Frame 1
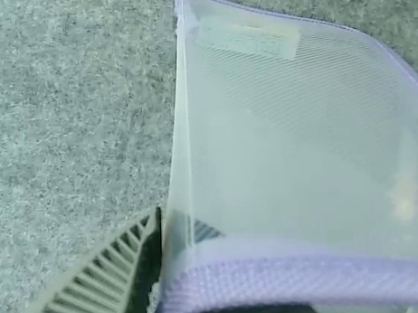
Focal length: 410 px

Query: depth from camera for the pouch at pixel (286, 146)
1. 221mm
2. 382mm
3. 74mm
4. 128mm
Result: 1. 221mm
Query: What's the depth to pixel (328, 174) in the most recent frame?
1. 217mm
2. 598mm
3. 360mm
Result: 1. 217mm
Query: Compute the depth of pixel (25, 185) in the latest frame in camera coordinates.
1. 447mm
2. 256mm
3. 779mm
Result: 2. 256mm
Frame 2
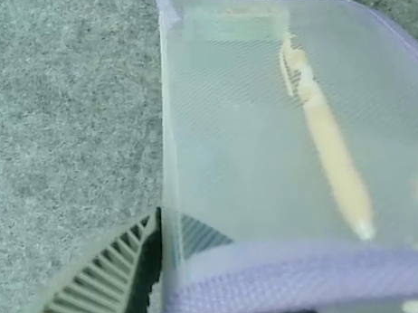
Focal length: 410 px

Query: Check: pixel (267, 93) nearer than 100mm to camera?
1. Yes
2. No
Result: 2. No
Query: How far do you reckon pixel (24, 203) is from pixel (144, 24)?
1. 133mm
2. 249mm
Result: 1. 133mm
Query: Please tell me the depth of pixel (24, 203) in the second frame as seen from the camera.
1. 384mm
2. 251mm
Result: 2. 251mm
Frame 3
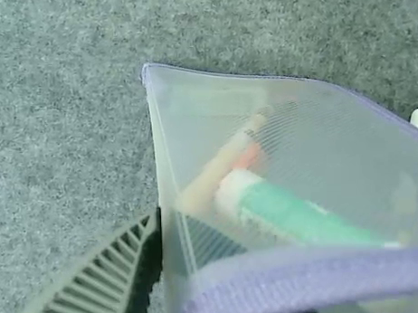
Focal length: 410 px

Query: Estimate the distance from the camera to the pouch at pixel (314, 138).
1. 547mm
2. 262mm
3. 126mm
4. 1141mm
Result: 2. 262mm
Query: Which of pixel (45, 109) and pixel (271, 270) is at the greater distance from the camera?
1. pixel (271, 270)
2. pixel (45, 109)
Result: 2. pixel (45, 109)
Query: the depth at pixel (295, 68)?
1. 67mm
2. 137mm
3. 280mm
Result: 3. 280mm
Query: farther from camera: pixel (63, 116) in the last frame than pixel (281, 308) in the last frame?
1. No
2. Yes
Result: 2. Yes
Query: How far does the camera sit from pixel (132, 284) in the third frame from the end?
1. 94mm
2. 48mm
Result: 1. 94mm
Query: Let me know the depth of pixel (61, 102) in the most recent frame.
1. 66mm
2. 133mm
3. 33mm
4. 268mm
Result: 4. 268mm
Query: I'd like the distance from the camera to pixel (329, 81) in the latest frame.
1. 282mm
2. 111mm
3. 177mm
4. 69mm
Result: 1. 282mm
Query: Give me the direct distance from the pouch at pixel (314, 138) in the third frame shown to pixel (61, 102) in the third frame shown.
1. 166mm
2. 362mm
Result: 1. 166mm
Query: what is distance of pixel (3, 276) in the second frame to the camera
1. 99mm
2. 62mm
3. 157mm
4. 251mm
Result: 4. 251mm
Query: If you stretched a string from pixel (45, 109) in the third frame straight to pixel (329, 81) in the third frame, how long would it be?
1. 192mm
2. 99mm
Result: 1. 192mm
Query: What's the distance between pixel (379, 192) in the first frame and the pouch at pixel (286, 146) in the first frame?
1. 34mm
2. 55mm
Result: 2. 55mm
